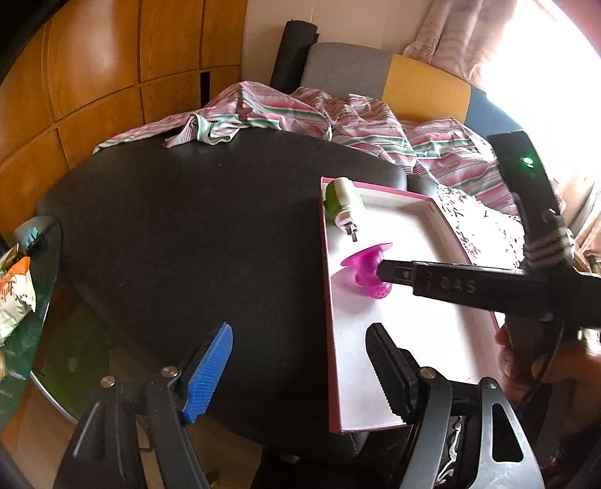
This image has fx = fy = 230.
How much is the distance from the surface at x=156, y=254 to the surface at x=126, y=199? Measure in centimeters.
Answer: 16.9
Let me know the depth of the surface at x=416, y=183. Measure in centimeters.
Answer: 43.4
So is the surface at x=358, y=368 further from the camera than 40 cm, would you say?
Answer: no
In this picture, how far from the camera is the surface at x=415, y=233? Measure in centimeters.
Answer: 29.7
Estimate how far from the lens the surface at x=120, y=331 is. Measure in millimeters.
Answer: 169
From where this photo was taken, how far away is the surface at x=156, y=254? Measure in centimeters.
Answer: 23.5
